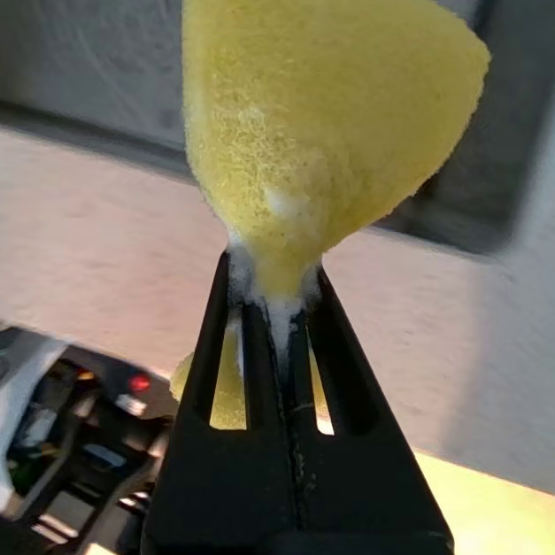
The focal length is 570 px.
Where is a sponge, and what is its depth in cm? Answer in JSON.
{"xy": [326, 114], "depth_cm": 9.3}
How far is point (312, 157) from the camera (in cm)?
9.3
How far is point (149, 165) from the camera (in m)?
0.293
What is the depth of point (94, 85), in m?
0.512
